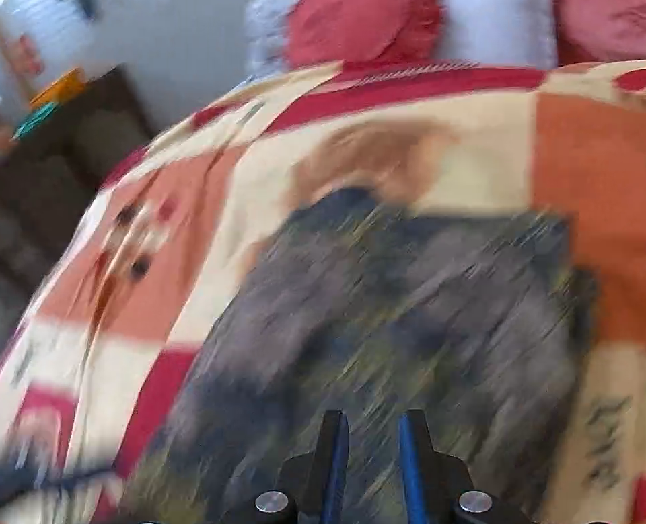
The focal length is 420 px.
Is point (47, 382) more in the foreground than the white pillow @ (496, 7)?
=> Yes.
Kindly provide the distance between the white pillow @ (496, 7) and point (47, 382). (Unit: m)
=> About 0.913 metres, straight-line.
Which one is farther, camera-wise: point (59, 348) or point (274, 343)?
=> Point (59, 348).
Based on this photo, what's the distance between point (274, 343) and point (621, 419), in m?
=> Just about 0.206 metres.
Find the depth of point (418, 216). (Unit: m)
=> Depth: 0.283 metres.
Say how far point (268, 113) is from point (410, 252). (Unit: m)
=> I'd say 0.344 metres.
what depth is point (621, 419) at
(Unit: m)
=> Close to 0.172 metres.
Estimate depth: point (410, 252). (Unit: m)
=> Maybe 0.263 metres.
